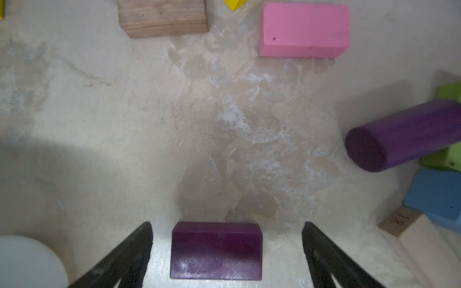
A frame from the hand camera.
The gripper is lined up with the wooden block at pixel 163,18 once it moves 46 mm to the left and 109 mm up.
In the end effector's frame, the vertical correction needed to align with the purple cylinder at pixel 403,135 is 49 mm up.
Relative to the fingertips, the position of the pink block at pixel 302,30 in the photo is higher.
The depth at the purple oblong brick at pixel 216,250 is 105 mm.
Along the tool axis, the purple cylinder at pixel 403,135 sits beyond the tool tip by 27 mm.
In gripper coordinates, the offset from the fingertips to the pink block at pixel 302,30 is 51 mm to the right, 103 mm up and 70 mm forward.
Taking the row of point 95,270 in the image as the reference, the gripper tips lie above it.
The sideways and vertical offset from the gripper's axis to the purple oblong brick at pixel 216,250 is 8 mm to the left and 17 mm down.
